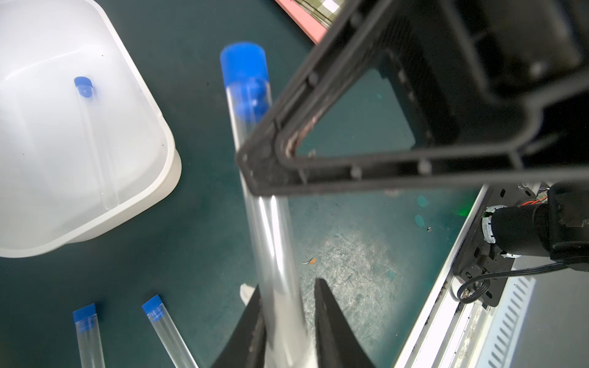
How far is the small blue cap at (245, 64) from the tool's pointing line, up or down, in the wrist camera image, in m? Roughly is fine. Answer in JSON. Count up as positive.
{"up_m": 0.09}
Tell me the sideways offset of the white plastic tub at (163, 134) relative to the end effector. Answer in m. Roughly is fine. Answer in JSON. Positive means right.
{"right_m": -0.12}
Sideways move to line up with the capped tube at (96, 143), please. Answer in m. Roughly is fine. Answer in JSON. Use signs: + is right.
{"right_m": -0.23}
